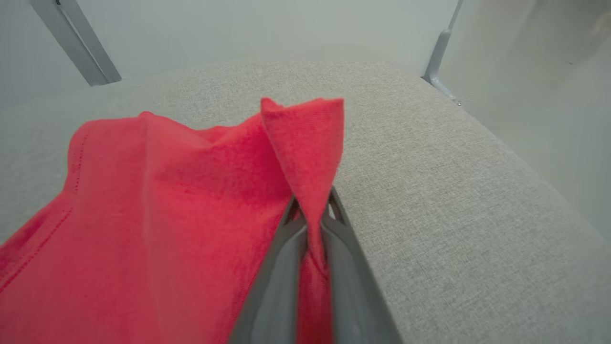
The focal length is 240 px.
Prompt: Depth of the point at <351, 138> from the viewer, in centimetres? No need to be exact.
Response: In this image, the depth of the point at <351, 138> is roughly 22 cm.

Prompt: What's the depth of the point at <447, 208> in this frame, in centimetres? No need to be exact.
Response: The point at <447, 208> appears at a camera distance of 18 cm.

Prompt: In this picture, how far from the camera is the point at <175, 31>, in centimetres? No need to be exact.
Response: Seen from the camera, the point at <175, 31> lies at a depth of 53 cm.

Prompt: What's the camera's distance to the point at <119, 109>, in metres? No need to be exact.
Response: The z-distance from the camera to the point at <119, 109> is 0.24 m.

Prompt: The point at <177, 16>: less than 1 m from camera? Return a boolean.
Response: true

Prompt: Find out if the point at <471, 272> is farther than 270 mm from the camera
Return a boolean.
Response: false

